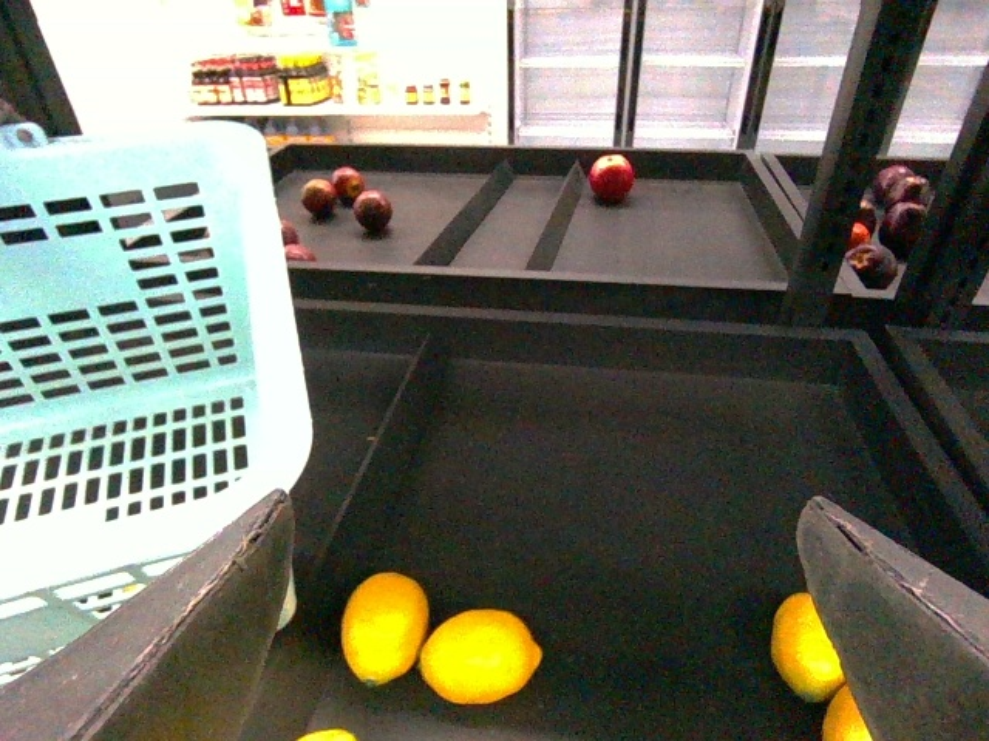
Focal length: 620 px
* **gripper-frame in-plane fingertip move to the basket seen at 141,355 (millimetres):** left: 258, down: 132
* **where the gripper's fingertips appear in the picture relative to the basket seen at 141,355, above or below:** below
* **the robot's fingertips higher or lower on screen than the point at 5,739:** higher
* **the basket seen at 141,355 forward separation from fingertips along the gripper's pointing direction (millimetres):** 303
